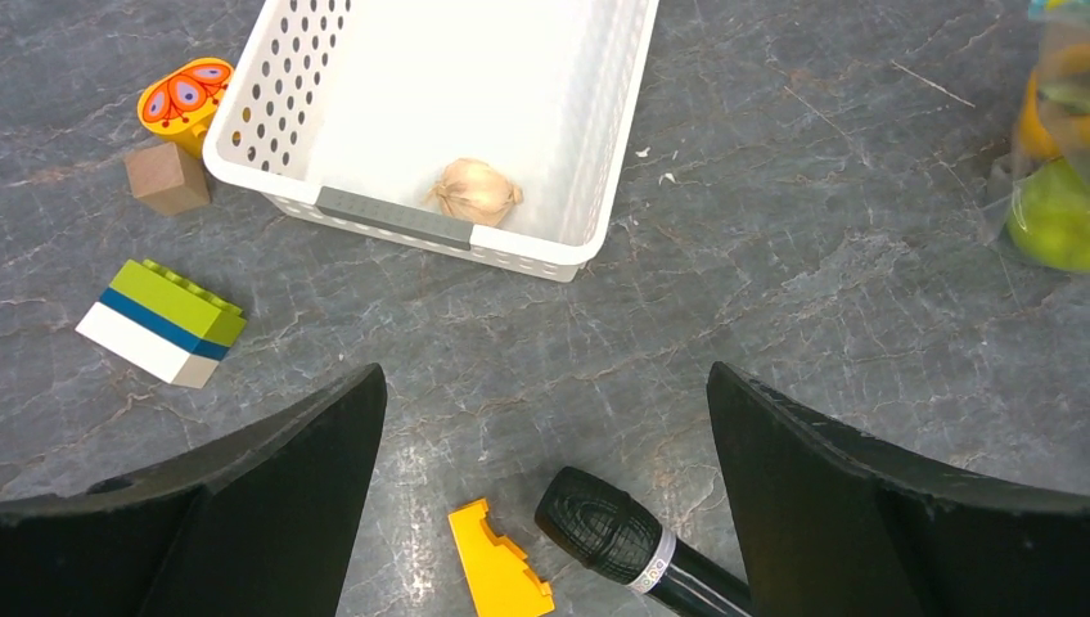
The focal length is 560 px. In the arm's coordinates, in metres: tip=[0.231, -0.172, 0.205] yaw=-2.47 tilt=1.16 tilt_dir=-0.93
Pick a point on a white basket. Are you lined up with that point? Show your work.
White basket: at (276, 116)
Spot straight below the gripper: (528, 428)
Offset right in the picture: about -0.150 m
Offset up in the picture: about 0.177 m
Picture right, in the arm's axes = (cos(yaw), sin(yaw)) = (cos(-2.47), sin(-2.47)) = (-0.783, -0.622)
Picture up, in the arm's axes = (-sin(yaw), cos(yaw)) = (0.622, -0.783)
Move = offset right * picture right + offset up * picture up = -0.150 * (-0.783, -0.622) + 0.177 * (0.622, -0.783) = (0.228, -0.045) m
Target = tip + move = (0.231, -0.172) + (0.228, -0.045) = (0.459, -0.217) m
Length of the move = sqrt(0.228^2 + (-0.045)^2) = 0.232 m
Lined up (within 0.02 m)? 0.232 >= 0.02, so no
